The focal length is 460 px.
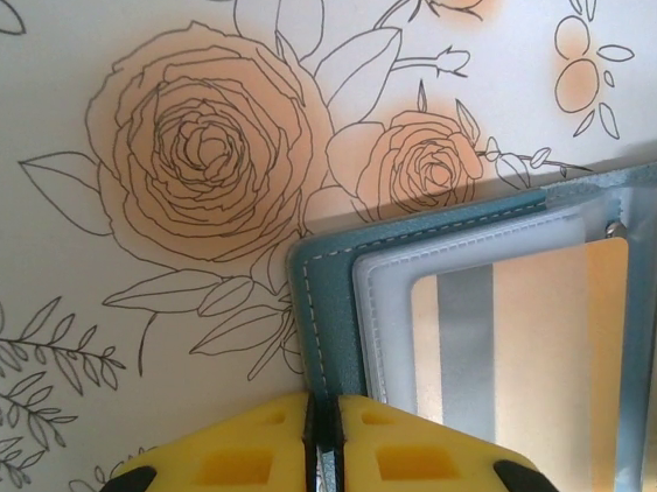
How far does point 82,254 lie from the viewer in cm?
7.2

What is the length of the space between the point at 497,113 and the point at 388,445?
0.226ft

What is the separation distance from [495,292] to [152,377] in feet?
0.228

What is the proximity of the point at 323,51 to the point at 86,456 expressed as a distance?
0.273 ft

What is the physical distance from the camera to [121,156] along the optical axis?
0.071m

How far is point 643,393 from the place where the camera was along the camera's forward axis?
4.57 inches

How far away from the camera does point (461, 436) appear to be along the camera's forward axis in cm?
7.1

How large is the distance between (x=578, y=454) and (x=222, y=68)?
0.394 feet

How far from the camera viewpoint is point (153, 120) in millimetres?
72

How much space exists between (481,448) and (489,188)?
0.054 metres

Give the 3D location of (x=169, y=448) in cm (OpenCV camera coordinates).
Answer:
(-2.4, 3.0, 6.7)

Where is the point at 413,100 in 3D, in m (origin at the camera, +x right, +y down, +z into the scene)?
(0.016, -0.028, 0.088)

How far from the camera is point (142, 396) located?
80mm

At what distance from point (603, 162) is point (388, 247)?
61 mm

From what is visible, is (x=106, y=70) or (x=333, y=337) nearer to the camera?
(x=106, y=70)

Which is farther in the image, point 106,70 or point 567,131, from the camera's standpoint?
point 567,131

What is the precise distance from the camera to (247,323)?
85 millimetres

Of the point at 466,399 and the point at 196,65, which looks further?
the point at 466,399

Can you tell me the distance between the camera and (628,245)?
0.349ft

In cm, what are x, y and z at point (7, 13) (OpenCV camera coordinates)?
(-4.5, -3.3, 6.2)

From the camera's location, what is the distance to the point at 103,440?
0.079 metres
